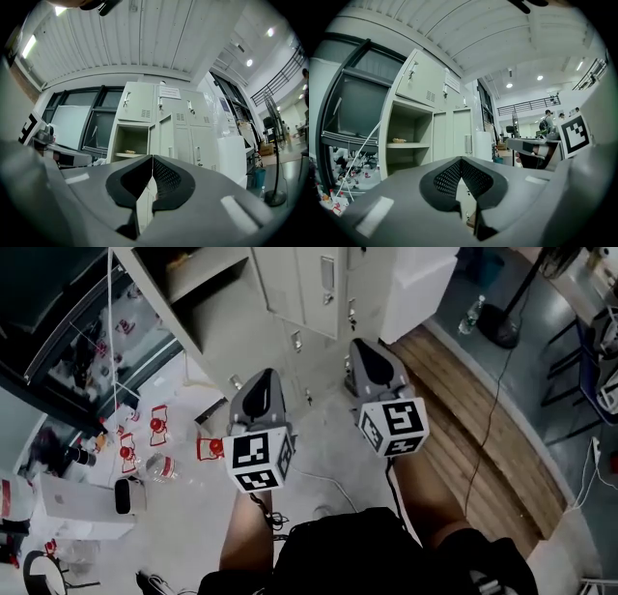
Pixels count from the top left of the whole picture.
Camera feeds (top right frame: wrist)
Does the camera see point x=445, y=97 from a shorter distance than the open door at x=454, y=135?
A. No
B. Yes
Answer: A. No
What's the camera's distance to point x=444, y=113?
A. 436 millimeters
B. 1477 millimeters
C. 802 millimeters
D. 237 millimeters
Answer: A. 436 millimeters
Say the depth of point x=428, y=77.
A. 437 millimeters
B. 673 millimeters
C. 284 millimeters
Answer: A. 437 millimeters
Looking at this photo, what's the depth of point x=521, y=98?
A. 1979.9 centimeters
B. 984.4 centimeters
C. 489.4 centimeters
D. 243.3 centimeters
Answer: C. 489.4 centimeters
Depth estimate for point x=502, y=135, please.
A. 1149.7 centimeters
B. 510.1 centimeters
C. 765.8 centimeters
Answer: B. 510.1 centimeters
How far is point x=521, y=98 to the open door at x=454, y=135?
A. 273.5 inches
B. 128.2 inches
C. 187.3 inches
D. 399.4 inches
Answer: A. 273.5 inches
